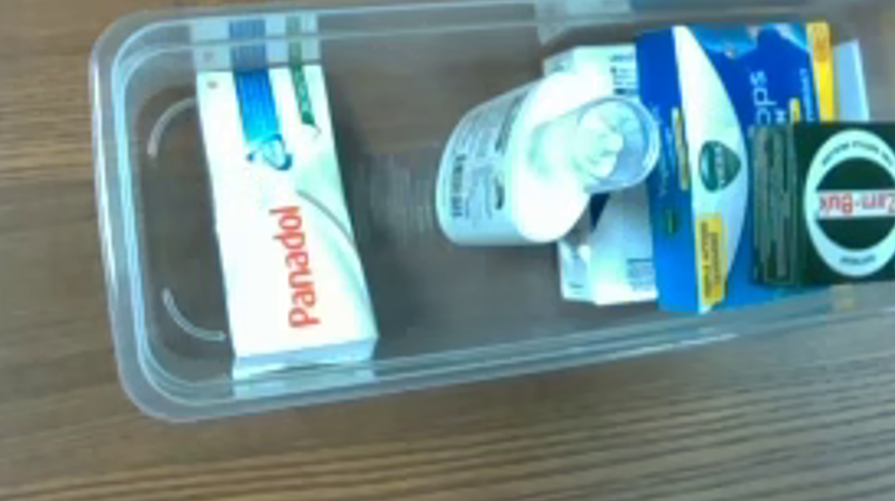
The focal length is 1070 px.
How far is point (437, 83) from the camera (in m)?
0.465
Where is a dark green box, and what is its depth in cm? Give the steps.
Pixel: (834, 165)
Endpoints: (830, 122), (835, 283)
Size in the image = sqrt((835 - 830)**2 + (283 - 122)**2) = 161 px
Actual size ~ 6.0 cm
Depth = focal length * actual size / size in the image = 1070 * 6.0 / 161 = 39.9 cm
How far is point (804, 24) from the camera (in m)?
0.428
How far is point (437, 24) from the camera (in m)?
0.384
